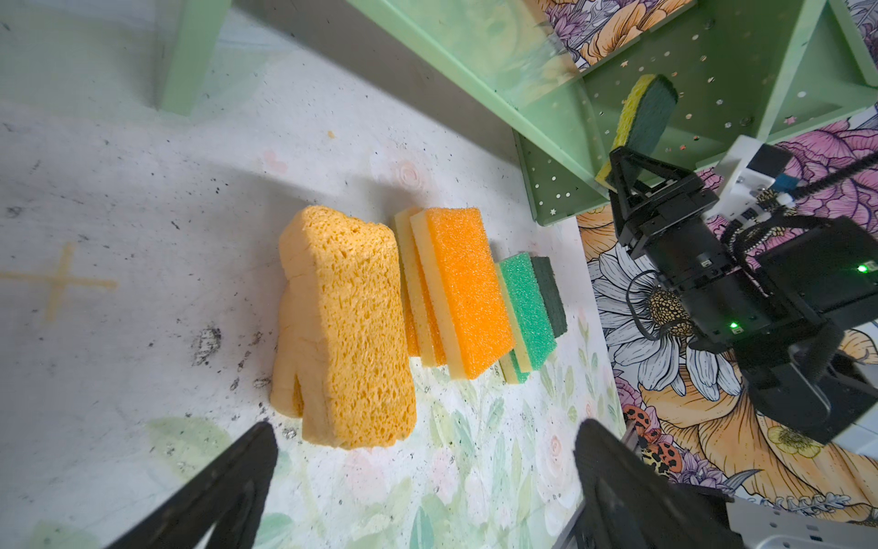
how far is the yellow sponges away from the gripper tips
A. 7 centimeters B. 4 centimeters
A

